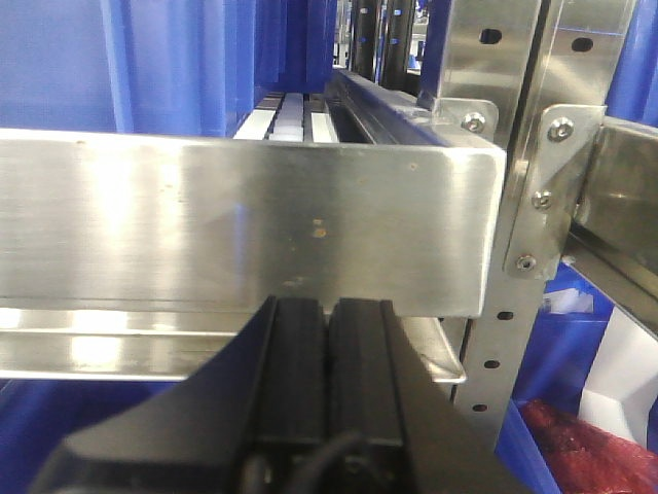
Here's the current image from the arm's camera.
- Now find how far the point at <398, 261> is from the point at <313, 473>. Report lengths in meters. Format: JSON
- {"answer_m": 0.123}
- Now find how far the point at <504, 368> is from the point at <195, 211>. Report lengths in meters. Format: JSON
- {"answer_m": 0.312}
- Now find how far the point at <39, 42> is from the point at <504, 366>. Report lengths in meters. Format: JSON
- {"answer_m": 0.371}
